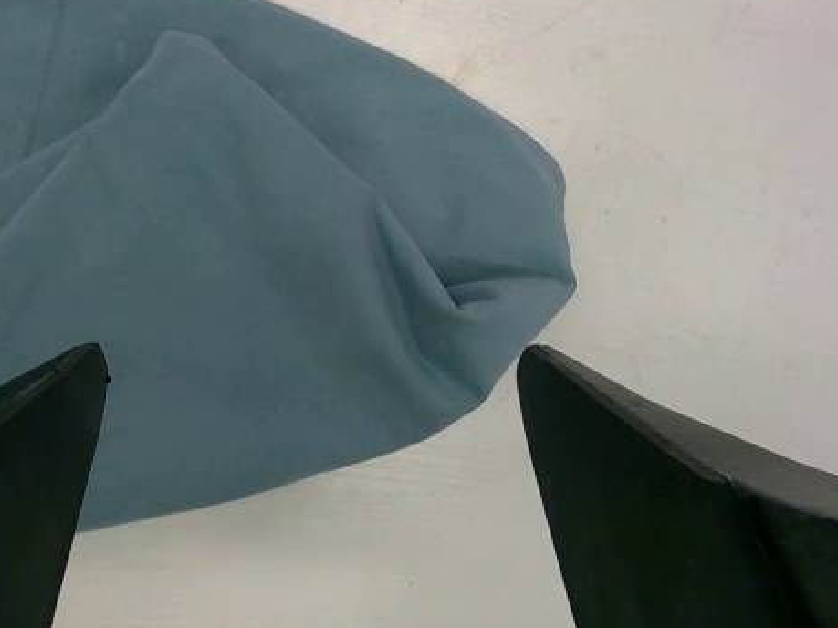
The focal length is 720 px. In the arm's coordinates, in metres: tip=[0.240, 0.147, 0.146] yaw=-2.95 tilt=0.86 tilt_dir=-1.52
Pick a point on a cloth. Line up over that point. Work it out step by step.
Cloth: pixel (13, 143)
Going straight down, the gripper lands at: (260, 316)
Error right in the picture ≈ -0.088 m
Error up in the picture ≈ 0.064 m
Picture right, in the arm's axes = (cos(yaw), sin(yaw)) = (cos(-2.95), sin(-2.95)) = (-0.982, -0.190)
Picture up, in the arm's axes = (-sin(yaw), cos(yaw)) = (0.190, -0.982)
Move = error right × picture right + error up × picture up = -0.088 × (-0.982, -0.190) + 0.064 × (0.190, -0.982) = (0.099, -0.046) m
Target = tip + move = (0.240, 0.147) + (0.099, -0.046) = (0.339, 0.101) m
Length of the move = √(0.099² + (-0.046)²) = 0.109 m
Lined up before the move (within 0.02 m)? 0.109 ≥ 0.02, so no
